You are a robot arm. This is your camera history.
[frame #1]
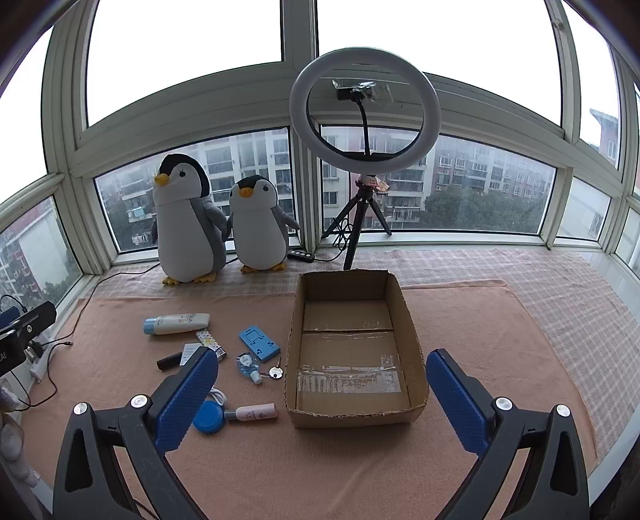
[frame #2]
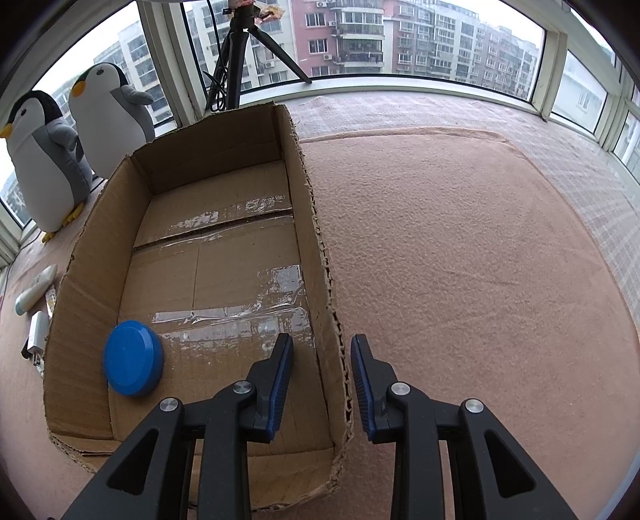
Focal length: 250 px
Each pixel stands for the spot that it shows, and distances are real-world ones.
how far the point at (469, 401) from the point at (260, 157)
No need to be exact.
243 mm
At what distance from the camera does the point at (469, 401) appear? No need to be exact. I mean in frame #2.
69 mm
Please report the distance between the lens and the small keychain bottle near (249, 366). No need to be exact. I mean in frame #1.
338 mm
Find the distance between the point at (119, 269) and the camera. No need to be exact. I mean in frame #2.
157 mm
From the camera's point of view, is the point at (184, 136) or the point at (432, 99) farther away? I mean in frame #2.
the point at (432, 99)
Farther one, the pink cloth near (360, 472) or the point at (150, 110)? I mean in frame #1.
the point at (150, 110)
